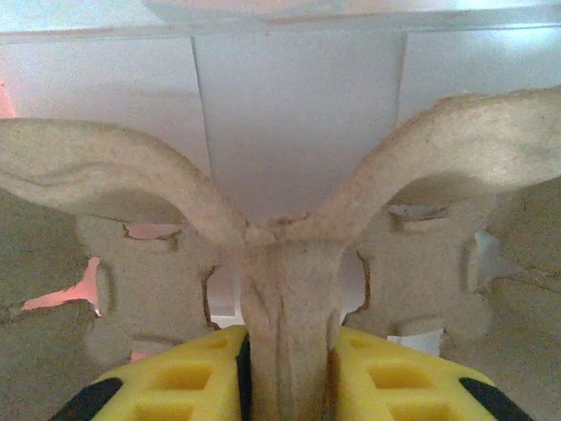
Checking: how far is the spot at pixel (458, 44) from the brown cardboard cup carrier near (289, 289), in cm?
9.0
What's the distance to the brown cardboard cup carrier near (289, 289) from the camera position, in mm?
60
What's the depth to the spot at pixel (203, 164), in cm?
12.7
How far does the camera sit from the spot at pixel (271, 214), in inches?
5.3
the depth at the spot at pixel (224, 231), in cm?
6.3
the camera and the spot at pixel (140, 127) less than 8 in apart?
Yep
